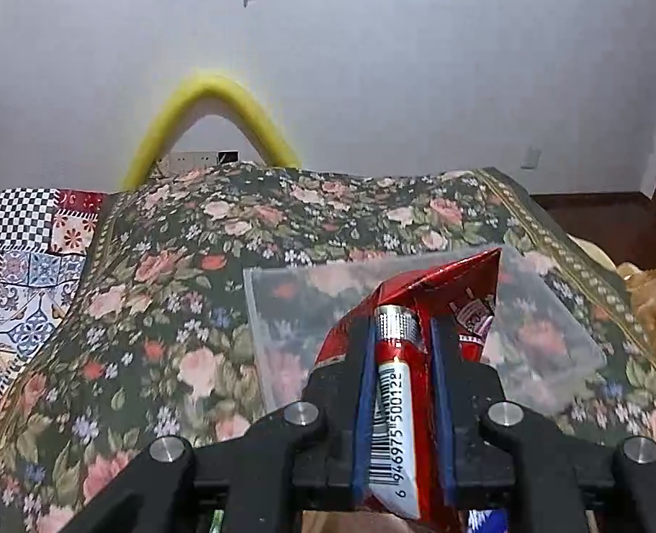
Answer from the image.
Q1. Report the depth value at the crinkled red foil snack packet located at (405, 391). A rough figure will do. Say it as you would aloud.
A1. Nine centimetres

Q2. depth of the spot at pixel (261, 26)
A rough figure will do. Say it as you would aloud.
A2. One hundred twenty-one centimetres

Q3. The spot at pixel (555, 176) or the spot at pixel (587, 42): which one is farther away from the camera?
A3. The spot at pixel (555, 176)

